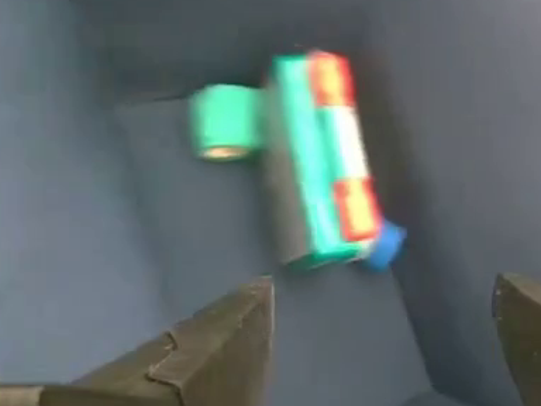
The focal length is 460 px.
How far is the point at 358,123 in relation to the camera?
1.417 feet

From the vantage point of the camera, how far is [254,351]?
0.295ft

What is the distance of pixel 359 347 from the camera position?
1.336 ft

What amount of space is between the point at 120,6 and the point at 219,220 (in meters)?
0.179

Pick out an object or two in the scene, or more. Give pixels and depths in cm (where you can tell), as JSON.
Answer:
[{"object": "teal roll", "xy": [223, 117], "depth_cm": 39.1}, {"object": "small blue roll", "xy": [381, 250]}, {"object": "teal-and-red box", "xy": [317, 154], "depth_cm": 30.7}]

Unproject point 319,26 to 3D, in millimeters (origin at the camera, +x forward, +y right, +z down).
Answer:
(370, 40, -143)

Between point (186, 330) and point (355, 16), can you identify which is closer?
point (186, 330)

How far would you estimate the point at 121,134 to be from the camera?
403 mm

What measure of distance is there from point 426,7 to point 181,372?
1.062 feet

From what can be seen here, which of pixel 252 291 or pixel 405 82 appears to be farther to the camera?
pixel 405 82

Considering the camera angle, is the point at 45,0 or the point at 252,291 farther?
the point at 45,0

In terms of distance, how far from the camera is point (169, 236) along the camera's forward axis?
395 mm

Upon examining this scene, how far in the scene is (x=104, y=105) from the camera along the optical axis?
1.194 ft

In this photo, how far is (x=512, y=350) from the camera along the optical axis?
0.290 ft

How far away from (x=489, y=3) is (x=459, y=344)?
0.263 metres

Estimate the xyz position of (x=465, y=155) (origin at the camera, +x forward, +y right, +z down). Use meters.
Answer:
(0.317, 0.142, -0.035)

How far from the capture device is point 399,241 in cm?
40.6

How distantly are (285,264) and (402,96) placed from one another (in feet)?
0.565
